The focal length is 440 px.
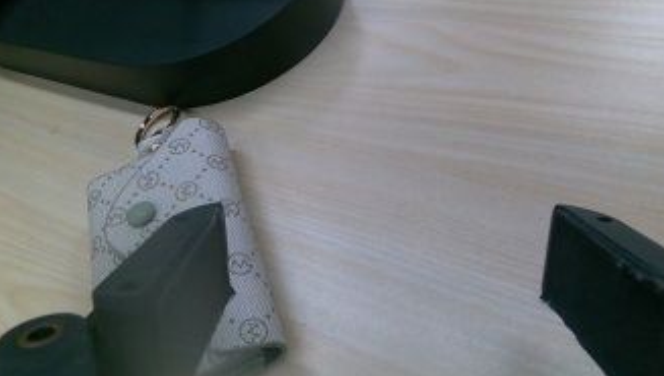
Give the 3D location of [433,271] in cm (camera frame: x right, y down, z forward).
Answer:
(3.5, 2.9, 15.2)

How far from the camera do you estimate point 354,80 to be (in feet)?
0.70

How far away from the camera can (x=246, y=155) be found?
205 millimetres

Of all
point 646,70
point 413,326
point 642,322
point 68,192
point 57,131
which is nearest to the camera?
point 642,322

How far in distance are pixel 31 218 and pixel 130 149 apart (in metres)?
0.06

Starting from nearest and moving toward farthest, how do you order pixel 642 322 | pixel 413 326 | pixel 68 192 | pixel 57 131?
1. pixel 642 322
2. pixel 413 326
3. pixel 68 192
4. pixel 57 131

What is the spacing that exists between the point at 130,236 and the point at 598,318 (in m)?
0.14

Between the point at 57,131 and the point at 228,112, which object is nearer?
the point at 228,112

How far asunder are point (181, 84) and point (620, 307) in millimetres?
204

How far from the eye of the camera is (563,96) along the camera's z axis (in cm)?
17.7

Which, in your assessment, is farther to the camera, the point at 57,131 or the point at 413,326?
the point at 57,131

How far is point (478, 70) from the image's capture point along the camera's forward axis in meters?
0.20

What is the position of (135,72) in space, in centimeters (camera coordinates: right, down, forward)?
(-9.6, -5.6, 21.9)

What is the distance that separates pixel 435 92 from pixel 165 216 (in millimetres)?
124

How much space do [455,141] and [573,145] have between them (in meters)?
0.04

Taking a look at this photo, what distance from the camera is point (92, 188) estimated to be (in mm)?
192

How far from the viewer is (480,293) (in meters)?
0.14

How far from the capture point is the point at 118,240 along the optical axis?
0.16m

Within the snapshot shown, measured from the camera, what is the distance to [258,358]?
14.4cm

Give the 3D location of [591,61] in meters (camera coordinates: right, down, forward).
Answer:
(0.110, -0.053, 0.183)

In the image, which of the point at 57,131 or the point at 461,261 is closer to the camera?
the point at 461,261

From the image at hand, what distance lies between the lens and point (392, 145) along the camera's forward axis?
0.19m

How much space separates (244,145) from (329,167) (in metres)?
0.05
